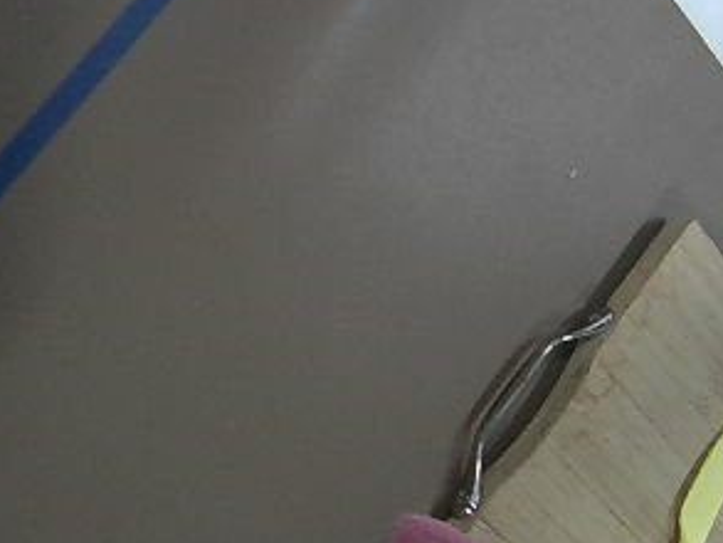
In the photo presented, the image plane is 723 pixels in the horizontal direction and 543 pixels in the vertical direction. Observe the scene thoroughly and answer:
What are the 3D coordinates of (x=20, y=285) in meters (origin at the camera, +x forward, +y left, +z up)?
(0.401, 0.119, -0.005)

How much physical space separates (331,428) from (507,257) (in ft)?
0.359

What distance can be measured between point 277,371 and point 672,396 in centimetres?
20.1

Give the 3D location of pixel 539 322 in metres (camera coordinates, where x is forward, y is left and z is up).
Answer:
(0.515, -0.080, -0.023)

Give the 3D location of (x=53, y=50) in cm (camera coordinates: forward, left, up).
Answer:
(40.0, 10.6, 7.6)

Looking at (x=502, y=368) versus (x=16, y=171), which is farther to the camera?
(x=502, y=368)

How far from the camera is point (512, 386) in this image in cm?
50.8

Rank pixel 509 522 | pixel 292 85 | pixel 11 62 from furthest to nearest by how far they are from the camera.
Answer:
1. pixel 509 522
2. pixel 292 85
3. pixel 11 62

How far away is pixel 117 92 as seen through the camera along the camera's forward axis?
41.2 cm

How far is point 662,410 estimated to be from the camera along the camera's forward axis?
21.13 inches

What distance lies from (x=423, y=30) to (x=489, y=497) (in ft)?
0.654

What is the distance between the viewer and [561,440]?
0.509 metres

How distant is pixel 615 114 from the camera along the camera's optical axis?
526 millimetres

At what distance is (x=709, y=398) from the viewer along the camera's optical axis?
1.810ft

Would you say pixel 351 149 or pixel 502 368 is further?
pixel 502 368

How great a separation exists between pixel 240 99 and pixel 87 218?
73 mm

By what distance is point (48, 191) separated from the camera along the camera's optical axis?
0.404m

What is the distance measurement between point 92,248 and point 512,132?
0.622 feet

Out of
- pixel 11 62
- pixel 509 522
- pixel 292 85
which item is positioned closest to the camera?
pixel 11 62

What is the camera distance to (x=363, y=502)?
0.478m

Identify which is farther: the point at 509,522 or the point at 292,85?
the point at 509,522

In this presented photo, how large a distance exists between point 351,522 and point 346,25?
202 mm

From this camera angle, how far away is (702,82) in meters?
0.549
